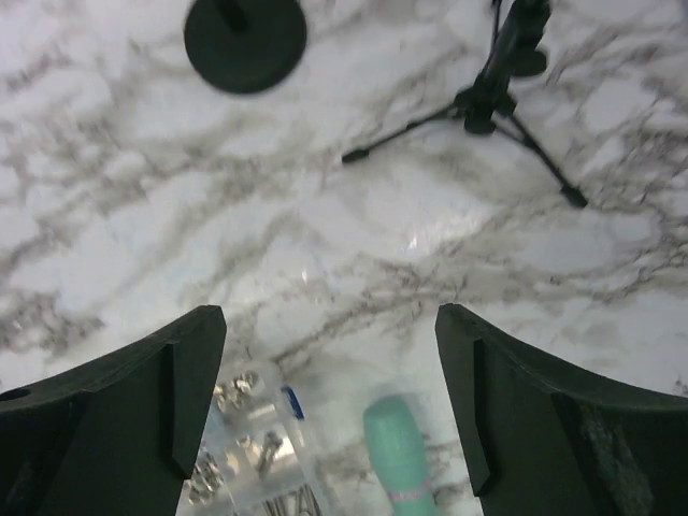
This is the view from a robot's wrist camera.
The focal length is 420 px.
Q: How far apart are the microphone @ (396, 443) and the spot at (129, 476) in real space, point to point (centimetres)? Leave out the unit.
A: 27
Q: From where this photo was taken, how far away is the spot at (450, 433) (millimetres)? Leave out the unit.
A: 357
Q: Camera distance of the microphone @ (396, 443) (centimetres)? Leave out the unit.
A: 33
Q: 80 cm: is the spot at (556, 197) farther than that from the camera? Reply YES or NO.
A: NO.
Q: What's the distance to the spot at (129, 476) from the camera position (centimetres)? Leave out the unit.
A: 8
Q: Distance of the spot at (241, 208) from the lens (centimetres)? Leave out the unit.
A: 38
